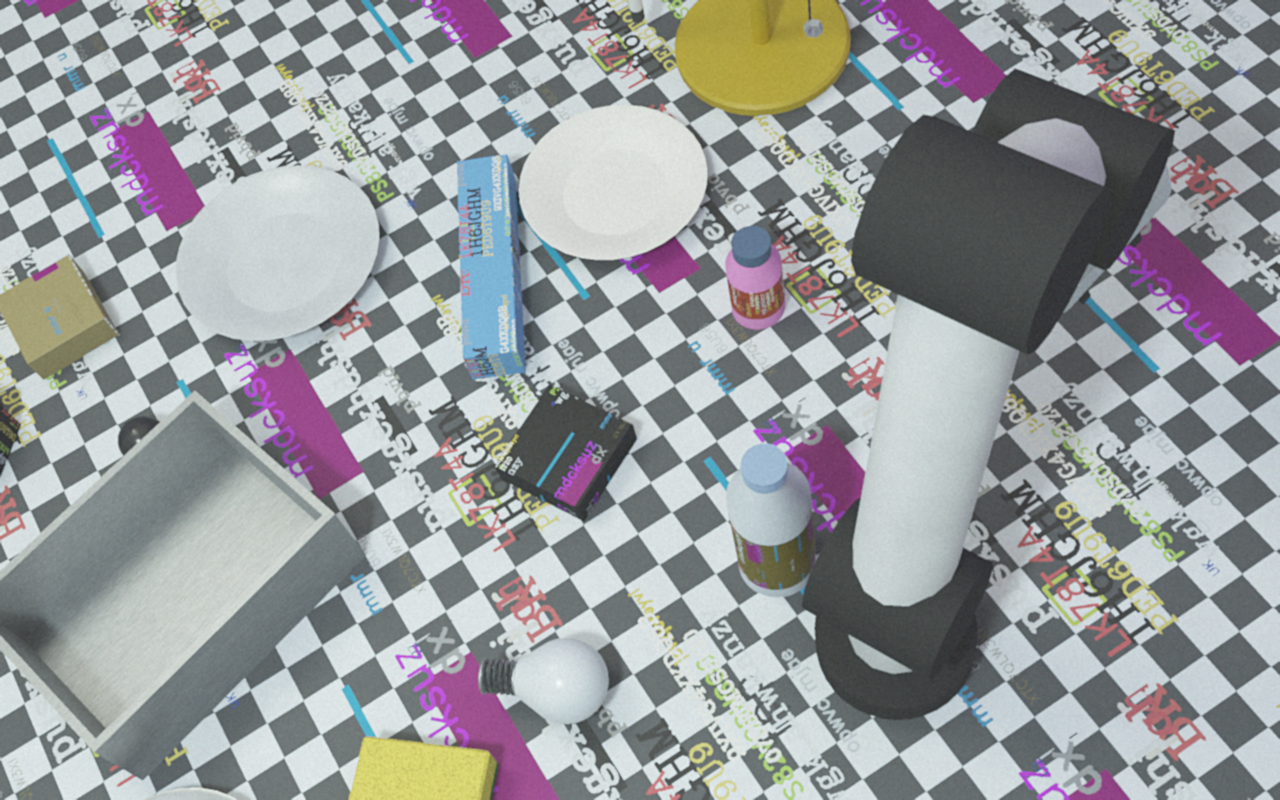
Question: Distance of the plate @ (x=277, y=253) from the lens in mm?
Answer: 1291 mm

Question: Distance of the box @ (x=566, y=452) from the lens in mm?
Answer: 1135 mm

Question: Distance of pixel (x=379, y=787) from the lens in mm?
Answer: 1025 mm

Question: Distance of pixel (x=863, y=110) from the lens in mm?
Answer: 1285 mm

